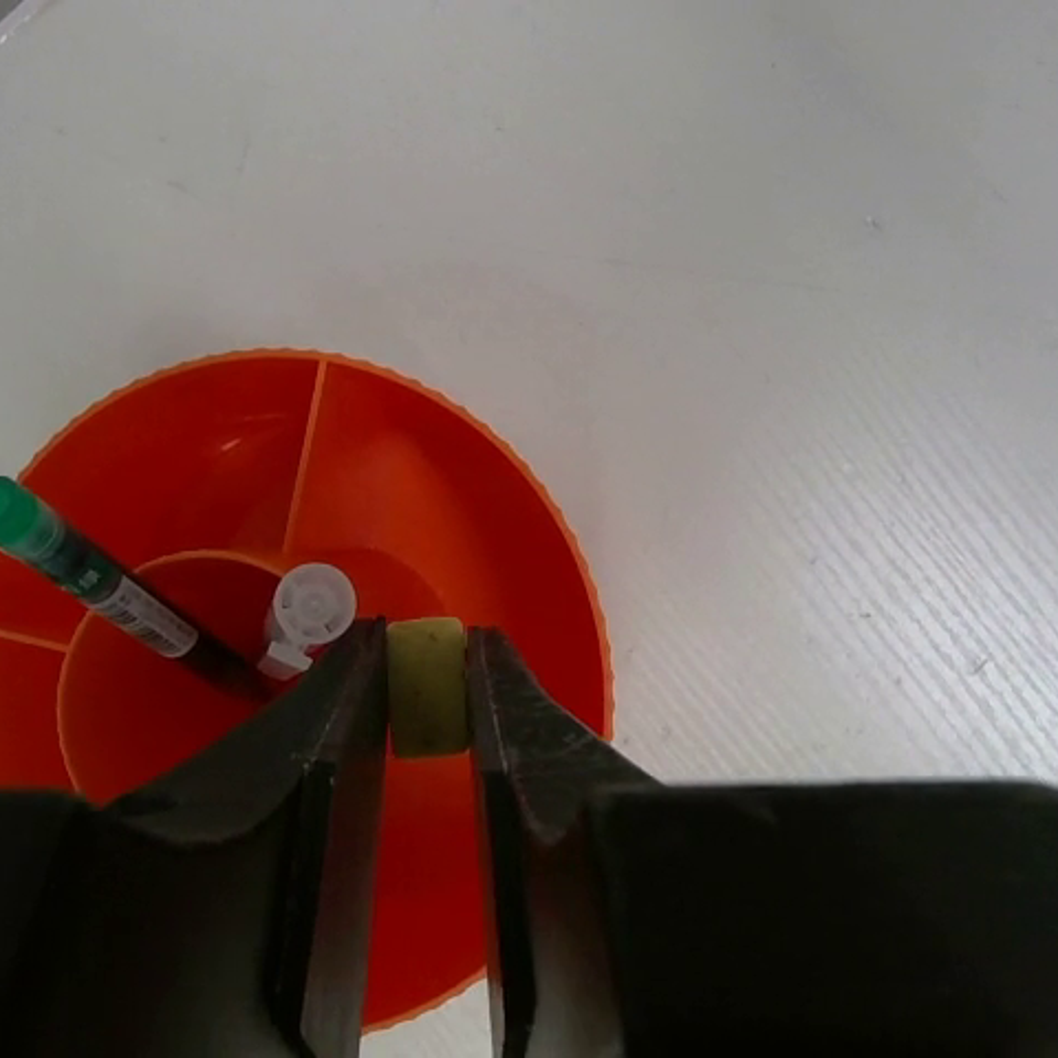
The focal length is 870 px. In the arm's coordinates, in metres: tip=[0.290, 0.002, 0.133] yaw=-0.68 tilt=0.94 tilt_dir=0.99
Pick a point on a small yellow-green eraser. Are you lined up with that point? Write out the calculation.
Small yellow-green eraser: at (426, 697)
Where the gripper would land, going straight down: (428, 635)
Gap right in the image ~ 0.001 m
Gap up in the image ~ -0.009 m
Image right, in the arm's axes = (cos(yaw), sin(yaw)) = (cos(-0.68), sin(-0.68)) = (0.778, -0.629)
Image up, in the arm's axes = (-sin(yaw), cos(yaw)) = (0.629, 0.778)
Move = gap right * image right + gap up * image up = 0.001 * (0.778, -0.629) + (-0.009) * (0.629, 0.778) = (-0.005, -0.008) m
New position = tip + move = (0.290, 0.002) + (-0.005, -0.008) = (0.285, -0.006) m
Length of the move = sqrt((-0.005)**2 + (-0.008)**2) = 0.009 m
Lined up (within 0.02 m)? 0.009 < 0.02, so yes
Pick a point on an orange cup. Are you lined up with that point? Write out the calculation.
Orange cup: at (479, 474)
Where the gripper would land, going straight down: (428, 635)
Gap right in the image ~ 0.005 m
Gap up in the image ~ 0.032 m
Image right, in the arm's axes = (cos(yaw), sin(yaw)) = (cos(-0.68), sin(-0.68)) = (0.778, -0.629)
Image up, in the arm's axes = (-sin(yaw), cos(yaw)) = (0.629, 0.778)
Move = gap right * image right + gap up * image up = 0.005 * (0.778, -0.629) + 0.032 * (0.629, 0.778) = (0.024, 0.022) m
New position = tip + move = (0.290, 0.002) + (0.024, 0.022) = (0.314, 0.024) m
Length of the move = sqrt(0.024**2 + 0.022**2) = 0.033 m
Lined up (within 0.02 m)? 0.033 >= 0.02, so no
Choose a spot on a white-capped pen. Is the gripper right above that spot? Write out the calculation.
White-capped pen: at (314, 605)
Where the gripper would land, going straight down: (428, 635)
Gap right in the image ~ -0.019 m
Gap up in the image ~ 0.006 m
Image right, in the arm's axes = (cos(yaw), sin(yaw)) = (cos(-0.68), sin(-0.68)) = (0.778, -0.629)
Image up, in the arm's axes = (-sin(yaw), cos(yaw)) = (0.629, 0.778)
Move = gap right * image right + gap up * image up = -0.019 * (0.778, -0.629) + 0.006 * (0.629, 0.778) = (-0.011, 0.017) m
New position = tip + move = (0.290, 0.002) + (-0.011, 0.017) = (0.279, 0.019) m
Length of the move = sqrt((-0.011)**2 + 0.017**2) = 0.02025 m
Lined up (within 0.02 m)? 0.02025 >= 0.02, so no
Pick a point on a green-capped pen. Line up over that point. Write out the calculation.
Green-capped pen: at (20, 512)
Where the gripper would land, going straight down: (428, 635)
Gap right in the image ~ -0.051 m
Gap up in the image ~ 0.020 m
Image right, in the arm's axes = (cos(yaw), sin(yaw)) = (cos(-0.68), sin(-0.68)) = (0.778, -0.629)
Image up, in the arm's axes = (-sin(yaw), cos(yaw)) = (0.629, 0.778)
Move = gap right * image right + gap up * image up = -0.051 * (0.778, -0.629) + 0.020 * (0.629, 0.778) = (-0.027, 0.048) m
New position = tip + move = (0.290, 0.002) + (-0.027, 0.048) = (0.263, 0.050) m
Length of the move = sqrt((-0.027)**2 + 0.048**2) = 0.055 m
Lined up before the move (within 0.02 m)? 0.055 >= 0.02, so no
